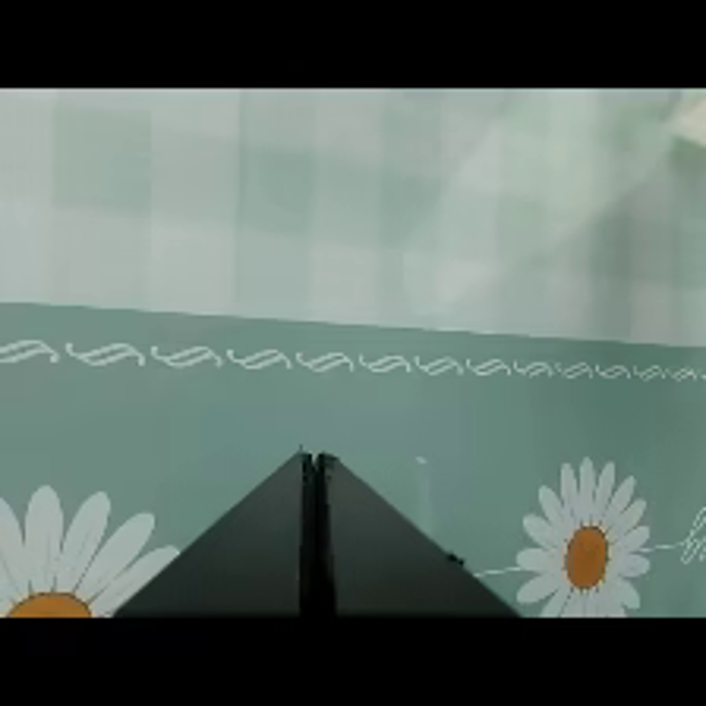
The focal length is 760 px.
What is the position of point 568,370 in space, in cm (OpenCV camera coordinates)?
(13.9, 0.3, 43.8)

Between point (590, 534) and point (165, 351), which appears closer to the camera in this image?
point (165, 351)

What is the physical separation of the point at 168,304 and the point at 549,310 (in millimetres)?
225

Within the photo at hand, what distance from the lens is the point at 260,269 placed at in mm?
337

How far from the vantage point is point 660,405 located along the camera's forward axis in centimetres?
48.1

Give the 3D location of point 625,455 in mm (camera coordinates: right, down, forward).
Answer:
(181, 55, 462)

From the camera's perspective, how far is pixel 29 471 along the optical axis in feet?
0.932

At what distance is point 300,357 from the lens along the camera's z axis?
347 mm

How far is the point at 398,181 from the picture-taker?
0.378 metres

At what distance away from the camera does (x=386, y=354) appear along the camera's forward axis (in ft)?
1.221

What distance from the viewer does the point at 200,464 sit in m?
0.320

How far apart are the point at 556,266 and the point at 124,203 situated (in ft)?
0.819

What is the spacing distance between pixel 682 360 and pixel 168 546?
35.6 cm

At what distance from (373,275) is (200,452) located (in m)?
0.121

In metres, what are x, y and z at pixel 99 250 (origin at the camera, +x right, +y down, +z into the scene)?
(-0.091, -0.046, 0.300)

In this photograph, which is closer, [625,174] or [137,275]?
[137,275]

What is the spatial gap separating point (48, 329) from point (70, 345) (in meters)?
0.010

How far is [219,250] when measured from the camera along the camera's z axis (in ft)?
1.073

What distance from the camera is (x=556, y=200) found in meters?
0.436

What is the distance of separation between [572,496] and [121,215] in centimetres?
29.4

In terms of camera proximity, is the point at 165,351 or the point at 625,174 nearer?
the point at 165,351
